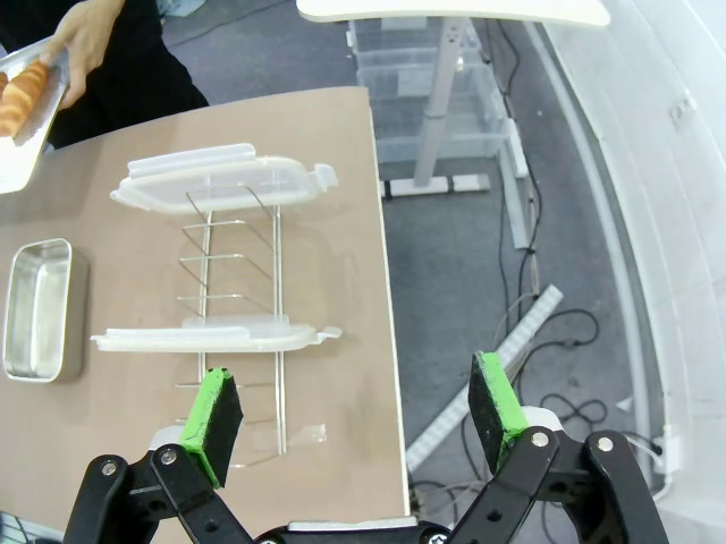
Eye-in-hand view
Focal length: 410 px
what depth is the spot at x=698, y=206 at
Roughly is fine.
92cm.
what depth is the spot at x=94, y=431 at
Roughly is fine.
42cm.
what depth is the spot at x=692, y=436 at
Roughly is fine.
94cm.
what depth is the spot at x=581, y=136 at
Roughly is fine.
151cm.
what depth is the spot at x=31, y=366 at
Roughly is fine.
44cm.
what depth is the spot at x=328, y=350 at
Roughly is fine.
44cm.
